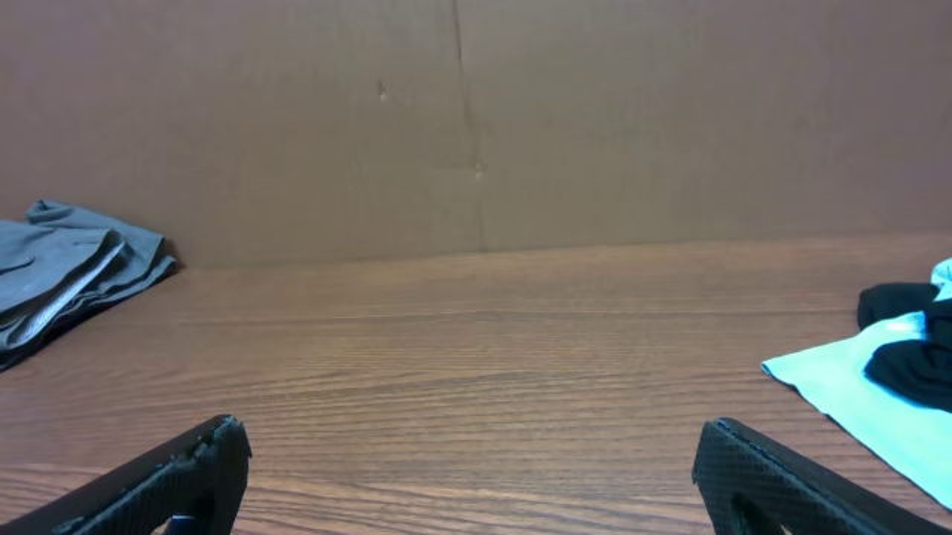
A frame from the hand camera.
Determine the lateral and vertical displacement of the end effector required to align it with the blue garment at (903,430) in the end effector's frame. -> Right by 26.8 cm, then down by 14.6 cm
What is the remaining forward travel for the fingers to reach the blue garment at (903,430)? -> ~15.9 cm
